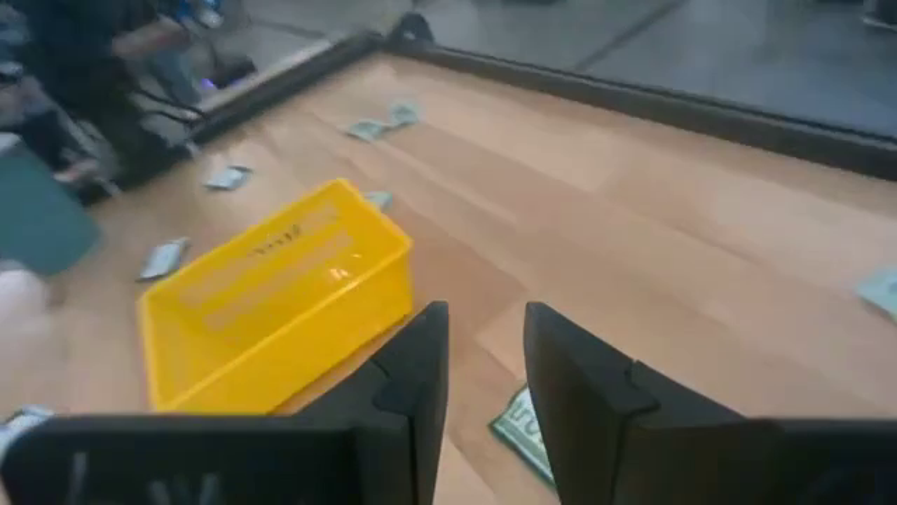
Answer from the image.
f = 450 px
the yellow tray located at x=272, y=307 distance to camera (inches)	12.9
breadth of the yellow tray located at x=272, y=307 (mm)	152
